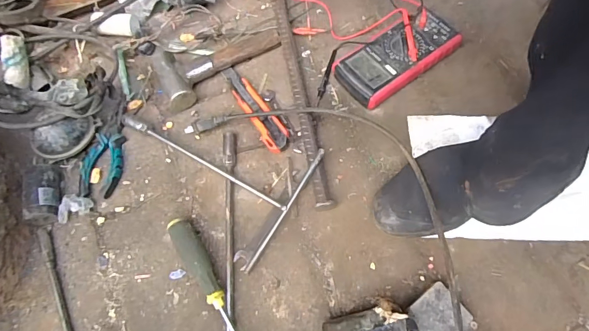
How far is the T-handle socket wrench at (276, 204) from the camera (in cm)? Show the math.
Edges: (122, 120), (324, 155)
Physical size parallel to the image plane ~ 28.0 cm
Size in the image = sqrt((324 - 122)**2 + (155 - 120)**2) = 205 px
Focal length ~ 400 px
Distance from the camera = focal length * physical size / size in the image = 400 * 28.0 / 205 = 54.6 cm
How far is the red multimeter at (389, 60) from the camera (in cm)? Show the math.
Edges: (347, 91), (445, 21)
Physical size parallel to the image plane ~ 18.0 cm
Size in the image = sqrt((445 - 347)**2 + (91 - 21)**2) = 120 px
Distance from the camera = focal length * physical size / size in the image = 400 * 18.0 / 120 = 60.0 cm
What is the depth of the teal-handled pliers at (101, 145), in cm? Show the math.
Edges: (116, 103), (107, 198)
Physical size parallel to the image plane ~ 13.8 cm
Size in the image = sqrt((116 - 107)**2 + (198 - 103)**2) = 95 px
Distance from the camera = focal length * physical size / size in the image = 400 * 13.8 / 95 = 58.1 cm
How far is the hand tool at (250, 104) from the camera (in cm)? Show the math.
Edges: (230, 67), (283, 151)
Physical size parallel to the image plane ~ 14.5 cm
Size in the image = sqrt((283 - 230)**2 + (151 - 67)**2) = 99 px
Distance from the camera = focal length * physical size / size in the image = 400 * 14.5 / 99 = 58.6 cm
